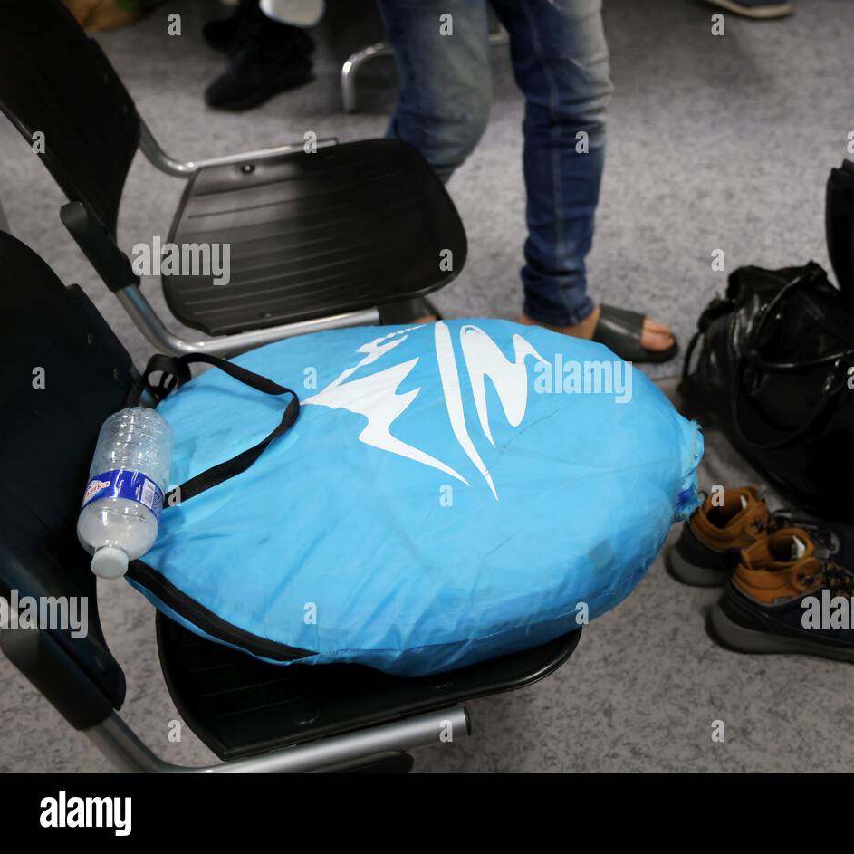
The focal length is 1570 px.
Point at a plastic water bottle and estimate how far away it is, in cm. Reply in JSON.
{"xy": [125, 489], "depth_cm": 160.3}
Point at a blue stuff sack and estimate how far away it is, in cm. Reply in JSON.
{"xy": [421, 494], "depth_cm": 165.9}
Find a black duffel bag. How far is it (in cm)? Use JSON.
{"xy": [845, 416], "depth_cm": 224.8}
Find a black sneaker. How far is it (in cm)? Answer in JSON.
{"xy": [819, 607], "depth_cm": 216.2}
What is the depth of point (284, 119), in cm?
324.5
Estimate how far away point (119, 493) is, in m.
1.599
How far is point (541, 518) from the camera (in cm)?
165.5
